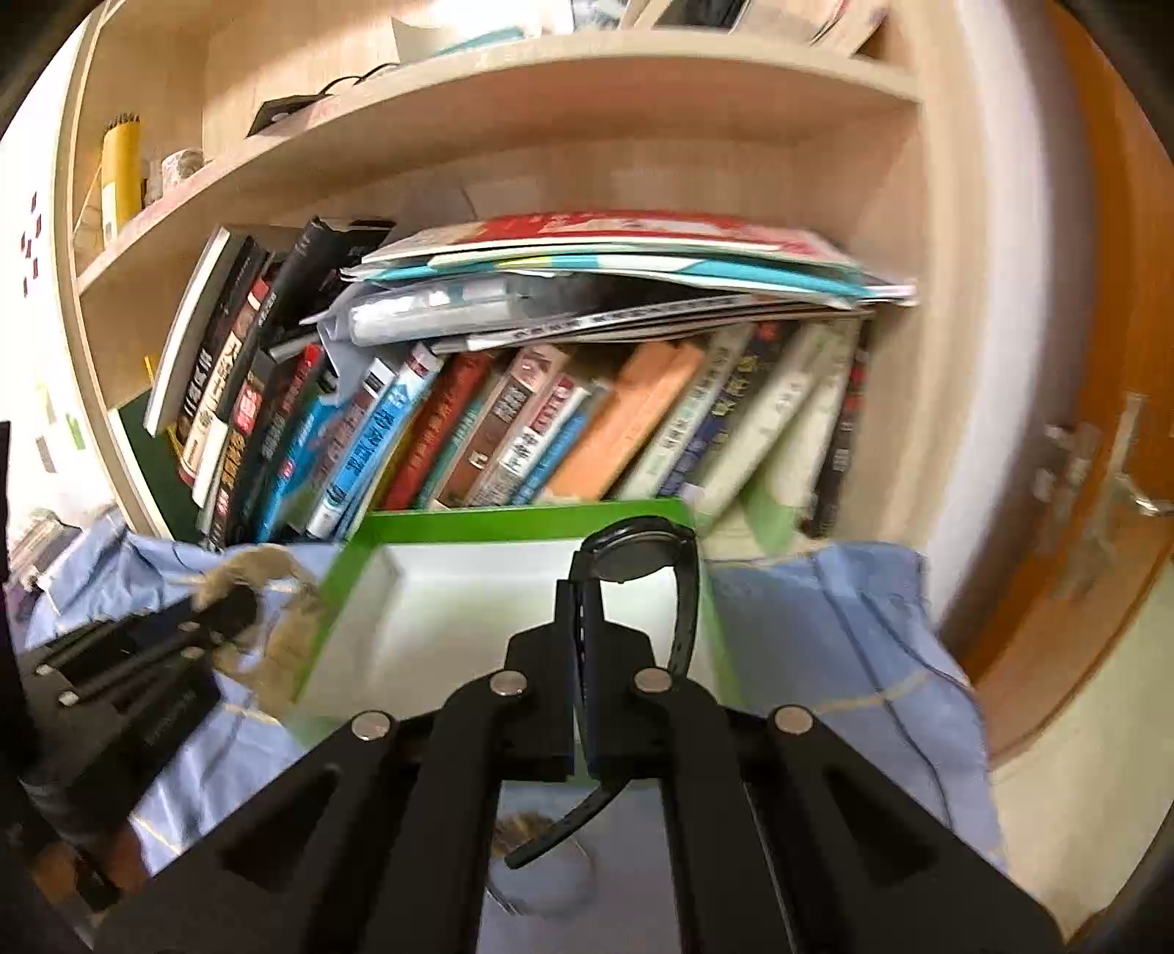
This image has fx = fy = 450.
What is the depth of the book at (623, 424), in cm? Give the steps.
True size ≈ 3.9 cm
Edges: (603, 410), (644, 440)
Apparent size = √((644 − 603)² + (440 − 410)²) = 51 px
Distance = focal length × true size ÷ apparent size = 450 × 3.9 ÷ 51 = 34.4 cm
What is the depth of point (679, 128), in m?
0.32
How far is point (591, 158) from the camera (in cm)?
37.7
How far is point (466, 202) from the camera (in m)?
0.40
